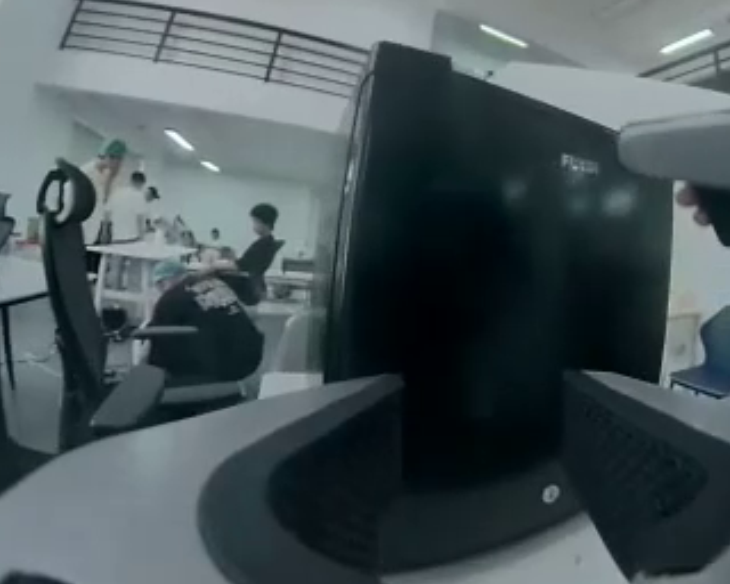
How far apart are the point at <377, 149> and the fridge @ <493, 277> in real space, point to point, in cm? Approx. 15 cm
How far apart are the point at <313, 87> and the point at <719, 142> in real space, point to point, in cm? Approx. 462 cm
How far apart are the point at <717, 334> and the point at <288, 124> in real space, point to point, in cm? Approx. 461 cm
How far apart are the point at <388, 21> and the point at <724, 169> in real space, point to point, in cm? Approx. 518 cm
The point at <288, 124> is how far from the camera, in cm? Approx. 397 cm
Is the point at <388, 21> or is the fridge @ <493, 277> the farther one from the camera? The point at <388, 21>
